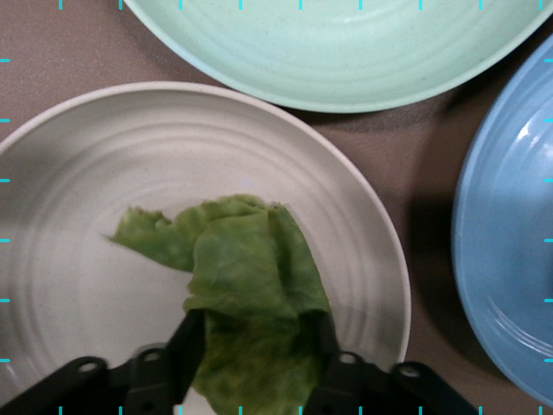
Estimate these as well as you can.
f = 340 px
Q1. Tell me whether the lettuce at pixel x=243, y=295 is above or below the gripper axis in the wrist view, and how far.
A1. The lettuce at pixel x=243, y=295 is 31 mm up.

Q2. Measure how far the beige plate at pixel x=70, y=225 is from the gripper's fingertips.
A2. Looks like 103 mm.

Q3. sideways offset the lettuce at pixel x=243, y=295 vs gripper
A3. It's 4 mm left.

